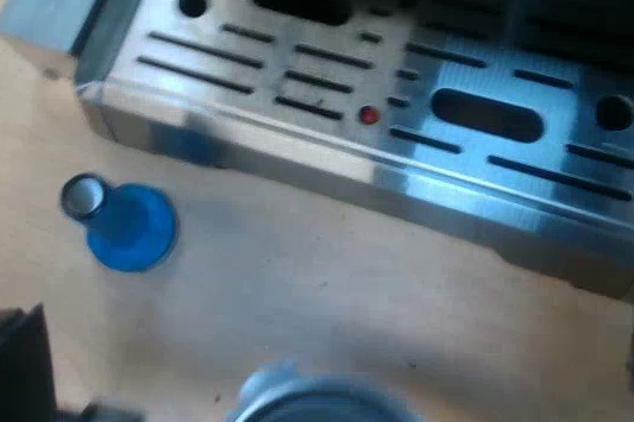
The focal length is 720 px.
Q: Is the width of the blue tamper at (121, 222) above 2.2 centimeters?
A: yes
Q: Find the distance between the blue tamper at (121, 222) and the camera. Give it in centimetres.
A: roughly 37.1 centimeters
